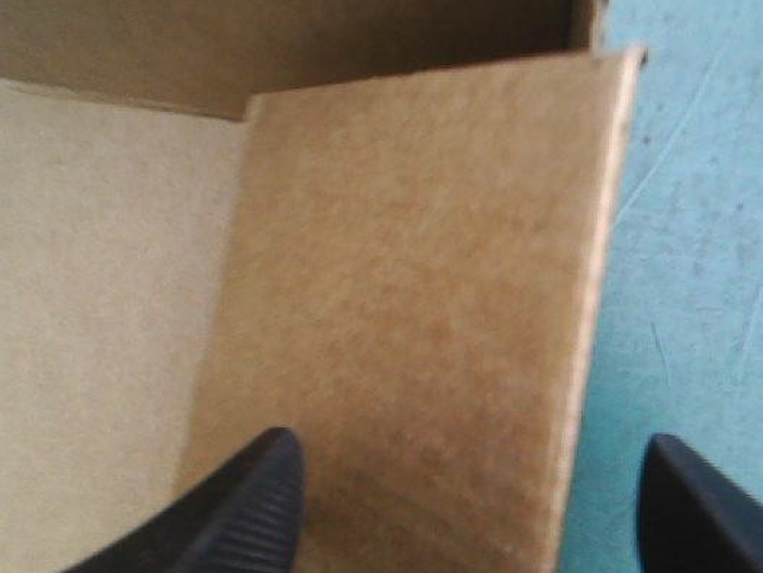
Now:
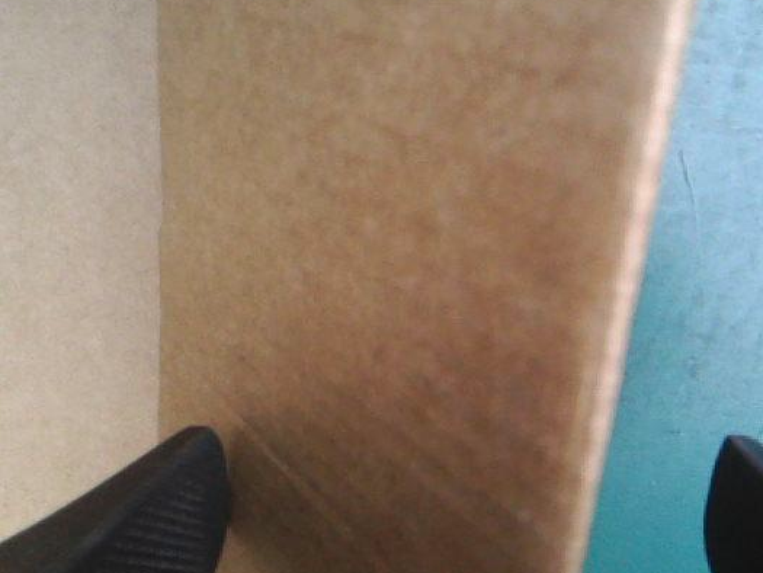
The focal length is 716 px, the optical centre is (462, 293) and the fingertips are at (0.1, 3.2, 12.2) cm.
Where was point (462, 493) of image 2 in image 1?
[461, 540]
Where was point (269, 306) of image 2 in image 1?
[301, 412]
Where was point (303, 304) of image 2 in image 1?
[333, 406]
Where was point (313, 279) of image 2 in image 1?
[344, 384]
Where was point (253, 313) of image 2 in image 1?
[284, 421]
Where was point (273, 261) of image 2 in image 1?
[311, 373]
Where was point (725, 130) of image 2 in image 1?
[689, 307]
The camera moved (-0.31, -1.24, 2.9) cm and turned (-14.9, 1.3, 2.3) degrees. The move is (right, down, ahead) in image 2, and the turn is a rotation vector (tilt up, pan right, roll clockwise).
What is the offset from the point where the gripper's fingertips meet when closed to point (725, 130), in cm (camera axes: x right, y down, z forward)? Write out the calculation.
In image 1: (689, 307)
Lens distortion: small
Without the rotation = (689, 307) rotated by (14.9, -1.3, -2.3) degrees = (674, 109)
Disparity in x = 674 - 725 = -51 px
Pixels from centre = 674 - 462 = 212 px
Depth = (focal length · move right - pixels from centre · move ahead) / disparity = (716 · (-0.31) - 212 · 2.9) / (-51) = (-221.96 - 614.8) / (-51) = -836.76 / (-51) = 16.4 cm
Right of the camera = (x - centre x) · depth / focal length = (725 - 462) · 16.4 / 716 = 6.0 cm
Down from the camera = (y - centre y) · depth / focal length = (130 - 293) · 16.4 / 716 = -3.7 cm
Offset = (right, down, depth) - fingertips = (6.0, -3.7, 16.4) - (0.1, 3.2, 12.2) = (5.9, -6.9, 4.2) cm
Would the fingertips close on that exact spot? no
